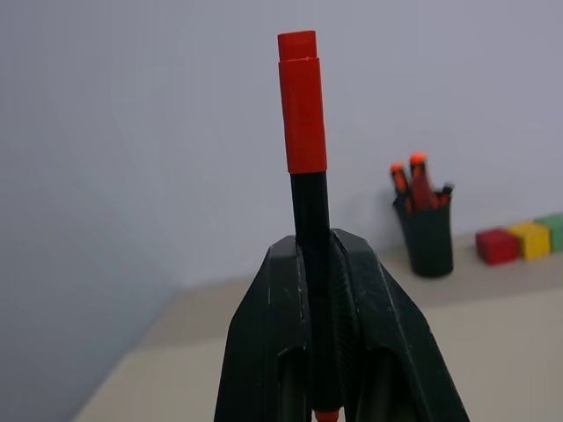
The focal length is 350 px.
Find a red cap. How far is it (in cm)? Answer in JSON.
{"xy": [301, 115], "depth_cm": 8.7}
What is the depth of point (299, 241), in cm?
9.5
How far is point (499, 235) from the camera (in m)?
0.52
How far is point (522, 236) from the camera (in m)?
0.50
